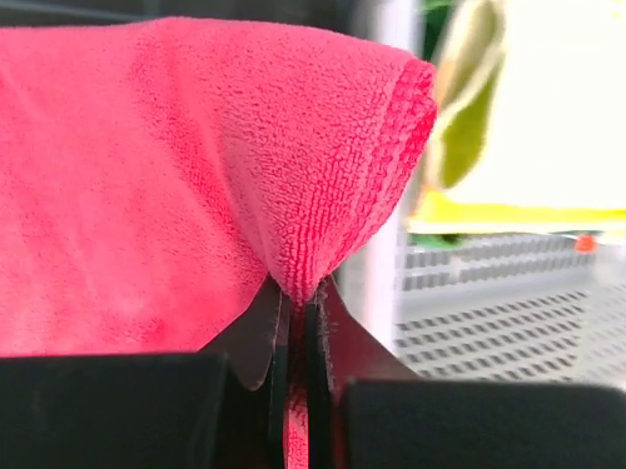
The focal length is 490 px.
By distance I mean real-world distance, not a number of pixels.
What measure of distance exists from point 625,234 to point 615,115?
0.17m

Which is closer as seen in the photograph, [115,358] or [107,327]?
[115,358]

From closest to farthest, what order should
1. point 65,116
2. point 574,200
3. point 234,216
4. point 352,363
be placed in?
point 352,363
point 234,216
point 65,116
point 574,200

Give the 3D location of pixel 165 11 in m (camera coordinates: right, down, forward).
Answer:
(-0.073, -0.111, 0.240)

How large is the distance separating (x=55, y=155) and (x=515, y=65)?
0.19 metres

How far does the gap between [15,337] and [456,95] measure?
0.676 ft

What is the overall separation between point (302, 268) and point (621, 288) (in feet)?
1.25

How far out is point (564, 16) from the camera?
24.0 centimetres

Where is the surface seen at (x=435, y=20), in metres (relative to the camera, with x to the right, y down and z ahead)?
(0.056, -0.098, 0.220)

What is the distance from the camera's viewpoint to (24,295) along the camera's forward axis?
18.9 cm

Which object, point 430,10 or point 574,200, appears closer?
point 430,10

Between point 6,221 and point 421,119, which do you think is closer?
point 421,119

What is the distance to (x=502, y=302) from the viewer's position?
35.7cm

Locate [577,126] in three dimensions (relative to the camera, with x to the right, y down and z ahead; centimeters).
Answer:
(14.0, -5.7, 25.8)

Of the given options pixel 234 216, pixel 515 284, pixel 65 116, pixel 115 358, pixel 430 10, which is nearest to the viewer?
pixel 115 358

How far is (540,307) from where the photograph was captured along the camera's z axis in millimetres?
360

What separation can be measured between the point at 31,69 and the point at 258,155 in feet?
0.37

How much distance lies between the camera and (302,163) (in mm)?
119

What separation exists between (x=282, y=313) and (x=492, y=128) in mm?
154

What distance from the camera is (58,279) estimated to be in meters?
0.19

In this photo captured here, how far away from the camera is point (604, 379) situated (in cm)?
29.4

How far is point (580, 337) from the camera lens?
33.2 centimetres

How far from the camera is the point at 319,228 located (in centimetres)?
11.9
